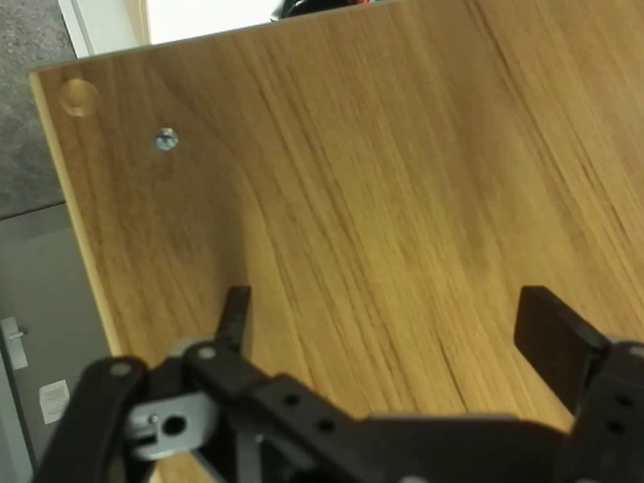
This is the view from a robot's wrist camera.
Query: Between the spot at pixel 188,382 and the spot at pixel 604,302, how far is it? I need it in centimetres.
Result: 17.6 cm
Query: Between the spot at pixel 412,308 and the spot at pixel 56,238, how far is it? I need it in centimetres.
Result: 353.3 cm
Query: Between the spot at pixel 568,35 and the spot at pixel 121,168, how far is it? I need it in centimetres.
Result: 20.5 cm
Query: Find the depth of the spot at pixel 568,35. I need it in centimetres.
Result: 23.3 cm
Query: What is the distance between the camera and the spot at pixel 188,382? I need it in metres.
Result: 0.110 m
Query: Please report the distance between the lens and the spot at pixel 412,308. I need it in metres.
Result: 0.180 m
